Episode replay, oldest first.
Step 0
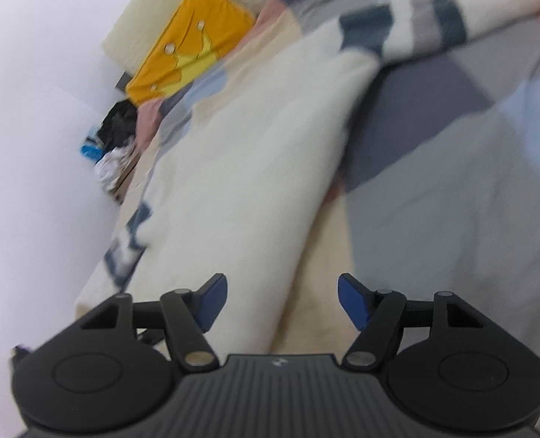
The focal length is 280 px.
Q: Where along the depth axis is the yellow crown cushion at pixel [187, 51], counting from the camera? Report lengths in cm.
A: 88.7
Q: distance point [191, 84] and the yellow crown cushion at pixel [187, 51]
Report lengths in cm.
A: 17.8
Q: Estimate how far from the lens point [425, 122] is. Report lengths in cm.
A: 20.0
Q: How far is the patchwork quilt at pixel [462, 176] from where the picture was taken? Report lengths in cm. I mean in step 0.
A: 15.7
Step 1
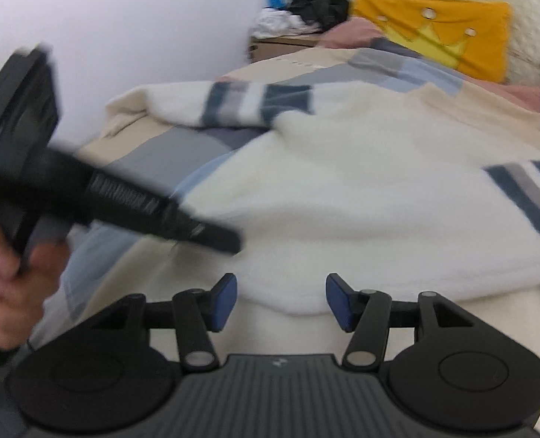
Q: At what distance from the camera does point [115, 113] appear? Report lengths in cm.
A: 51.5
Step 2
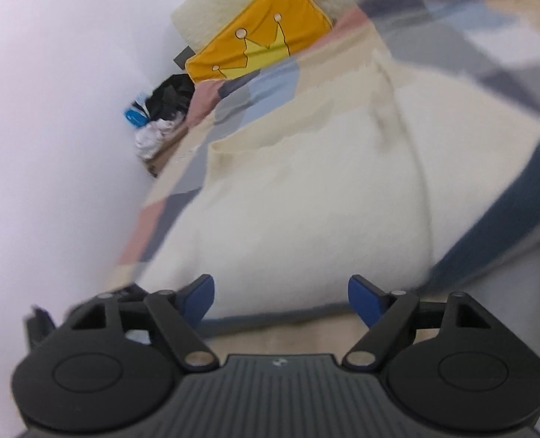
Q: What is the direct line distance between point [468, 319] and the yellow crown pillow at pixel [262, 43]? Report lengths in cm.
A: 108.4
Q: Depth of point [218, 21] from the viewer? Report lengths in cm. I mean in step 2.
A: 100.0
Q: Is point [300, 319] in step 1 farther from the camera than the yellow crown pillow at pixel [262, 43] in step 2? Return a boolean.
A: false
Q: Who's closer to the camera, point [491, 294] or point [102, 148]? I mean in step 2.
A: point [491, 294]
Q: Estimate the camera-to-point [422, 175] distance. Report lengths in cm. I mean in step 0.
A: 18.2
